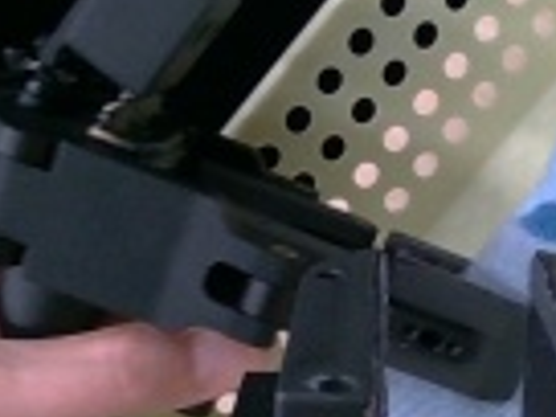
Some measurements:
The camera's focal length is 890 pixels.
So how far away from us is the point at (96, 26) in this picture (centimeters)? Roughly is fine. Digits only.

19

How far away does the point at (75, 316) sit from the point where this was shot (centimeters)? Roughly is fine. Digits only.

21

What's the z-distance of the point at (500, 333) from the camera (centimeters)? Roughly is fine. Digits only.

20

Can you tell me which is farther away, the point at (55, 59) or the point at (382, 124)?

point at (382, 124)

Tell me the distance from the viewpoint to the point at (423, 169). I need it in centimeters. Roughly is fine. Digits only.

30

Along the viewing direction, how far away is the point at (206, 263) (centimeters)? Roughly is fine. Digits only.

18

